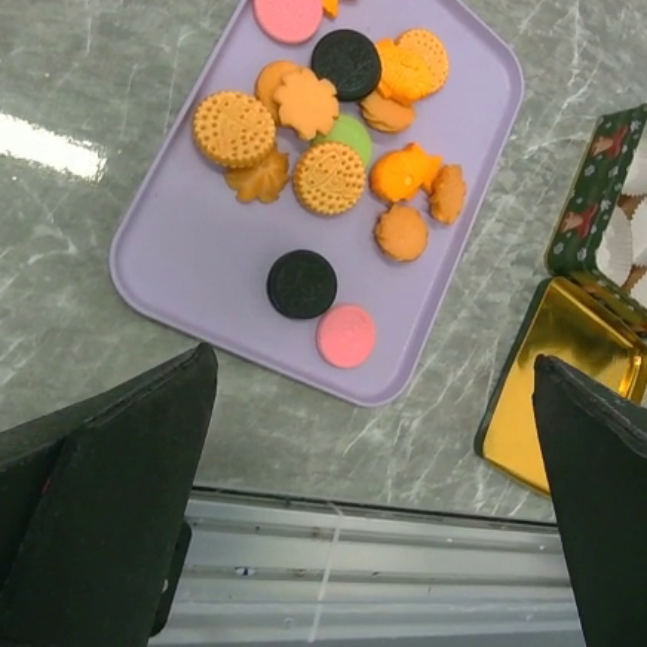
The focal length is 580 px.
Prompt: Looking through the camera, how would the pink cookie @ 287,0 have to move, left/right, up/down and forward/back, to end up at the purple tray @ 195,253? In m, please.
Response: 0.053 left, 0.163 down, 0.015 back

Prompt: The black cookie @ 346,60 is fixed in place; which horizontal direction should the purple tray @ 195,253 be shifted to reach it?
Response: right

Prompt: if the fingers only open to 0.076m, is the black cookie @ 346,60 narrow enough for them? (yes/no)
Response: Yes

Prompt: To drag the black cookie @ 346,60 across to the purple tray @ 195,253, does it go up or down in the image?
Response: down

